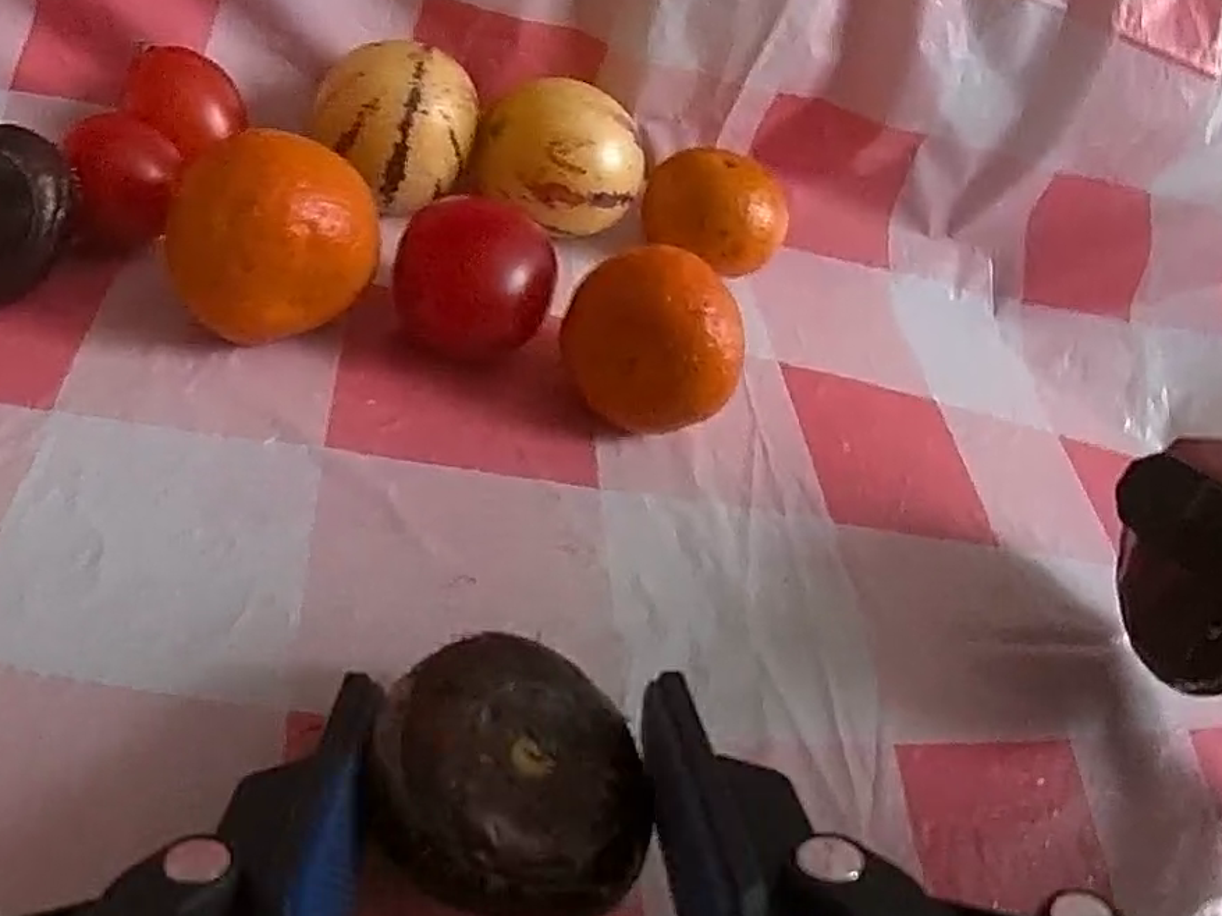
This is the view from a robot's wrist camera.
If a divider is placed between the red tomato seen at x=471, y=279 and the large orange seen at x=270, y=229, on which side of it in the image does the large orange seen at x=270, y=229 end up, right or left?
left
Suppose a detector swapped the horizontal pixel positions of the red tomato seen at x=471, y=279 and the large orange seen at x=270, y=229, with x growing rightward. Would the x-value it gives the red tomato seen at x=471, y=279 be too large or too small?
too small
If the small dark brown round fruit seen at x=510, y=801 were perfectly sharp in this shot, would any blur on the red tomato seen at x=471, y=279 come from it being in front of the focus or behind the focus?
behind the focus
